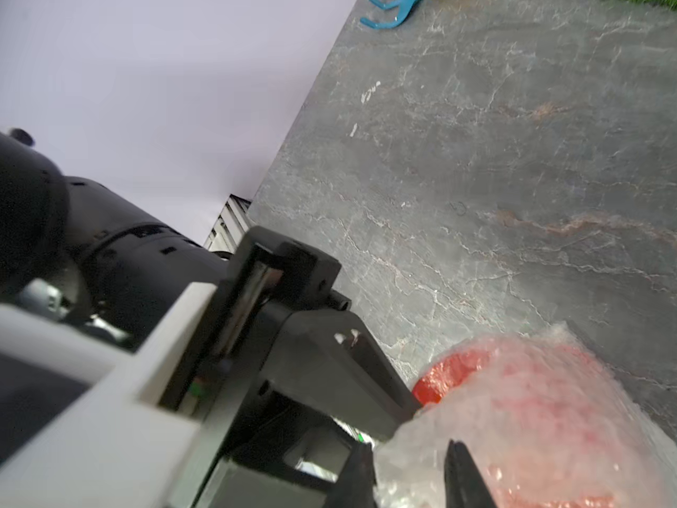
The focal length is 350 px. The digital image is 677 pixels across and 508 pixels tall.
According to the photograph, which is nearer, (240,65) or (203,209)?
(240,65)

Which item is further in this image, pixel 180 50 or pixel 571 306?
pixel 180 50

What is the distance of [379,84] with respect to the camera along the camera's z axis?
0.49 meters

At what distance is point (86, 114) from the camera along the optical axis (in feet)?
1.94

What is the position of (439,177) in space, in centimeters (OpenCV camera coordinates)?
(11.4, -7.8, 37.9)

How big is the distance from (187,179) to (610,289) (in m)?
0.67

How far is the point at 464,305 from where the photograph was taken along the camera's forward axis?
0.32 m

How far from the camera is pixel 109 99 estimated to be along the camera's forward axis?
23.08 inches

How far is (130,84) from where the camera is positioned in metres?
0.58

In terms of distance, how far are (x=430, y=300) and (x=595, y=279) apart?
152 mm

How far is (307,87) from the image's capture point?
0.66 meters

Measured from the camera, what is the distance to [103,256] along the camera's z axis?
151 millimetres

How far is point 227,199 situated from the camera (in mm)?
741

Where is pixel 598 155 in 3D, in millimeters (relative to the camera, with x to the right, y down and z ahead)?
(217, -77, 262)

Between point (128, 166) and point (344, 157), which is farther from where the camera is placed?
point (128, 166)

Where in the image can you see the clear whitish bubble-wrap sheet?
(559,394)

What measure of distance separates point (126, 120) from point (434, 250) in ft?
1.68

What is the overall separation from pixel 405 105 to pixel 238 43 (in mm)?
304
